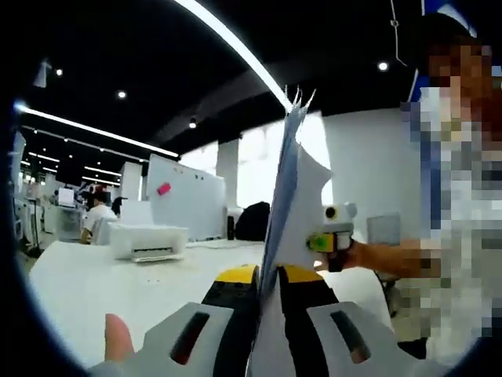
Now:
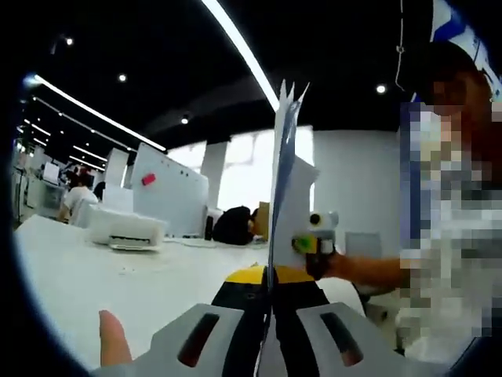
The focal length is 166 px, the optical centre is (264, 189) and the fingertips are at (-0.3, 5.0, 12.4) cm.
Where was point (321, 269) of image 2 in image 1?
[341, 262]
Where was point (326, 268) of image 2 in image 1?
[346, 260]
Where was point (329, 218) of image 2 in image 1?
[345, 210]
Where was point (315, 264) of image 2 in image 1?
[333, 259]
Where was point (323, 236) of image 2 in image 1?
[340, 229]
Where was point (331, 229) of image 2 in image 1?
[348, 221]
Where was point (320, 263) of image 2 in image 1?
[339, 257]
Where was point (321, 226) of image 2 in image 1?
[337, 219]
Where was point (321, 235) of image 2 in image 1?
[338, 228]
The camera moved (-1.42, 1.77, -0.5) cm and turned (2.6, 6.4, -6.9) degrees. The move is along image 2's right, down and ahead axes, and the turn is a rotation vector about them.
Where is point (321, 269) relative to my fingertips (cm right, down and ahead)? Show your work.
Same point in image 1: (341, 262)
Lens distortion: too large to triangulate
Depth by eye ≈ 28.7 cm
Right of the camera ≈ 11.3 cm
Down from the camera ≈ 15.7 cm
Offset = (right, down, depth) - fingertips = (11.3, 15.7, 28.7) - (-0.3, 5.0, 12.4) = (11.6, 10.7, 16.3) cm
Between the fingers? no
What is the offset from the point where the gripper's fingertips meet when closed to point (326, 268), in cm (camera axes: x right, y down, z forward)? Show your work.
Same point in image 1: (346, 260)
Lens distortion: too large to triangulate
Depth by eye ≈ 29.1 cm
Right of the camera ≈ 12.5 cm
Down from the camera ≈ 15.9 cm
Offset = (right, down, depth) - fingertips = (12.5, 15.9, 29.1) - (-0.3, 5.0, 12.4) = (12.8, 10.9, 16.7) cm
Between the fingers? no
